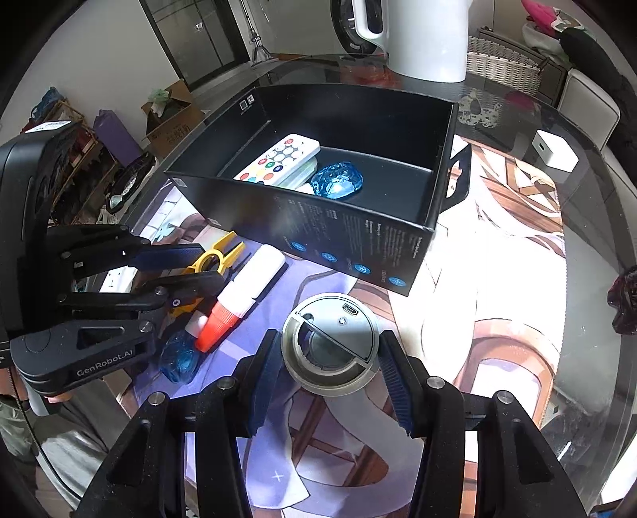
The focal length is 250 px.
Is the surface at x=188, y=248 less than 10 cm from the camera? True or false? False.
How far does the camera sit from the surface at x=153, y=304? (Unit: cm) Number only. 10.3
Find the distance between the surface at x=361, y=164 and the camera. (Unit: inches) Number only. 7.7
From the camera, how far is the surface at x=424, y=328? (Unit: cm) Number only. 13.8
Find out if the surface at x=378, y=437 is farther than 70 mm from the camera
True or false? True.
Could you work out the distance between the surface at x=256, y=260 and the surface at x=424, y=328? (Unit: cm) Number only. 11.4
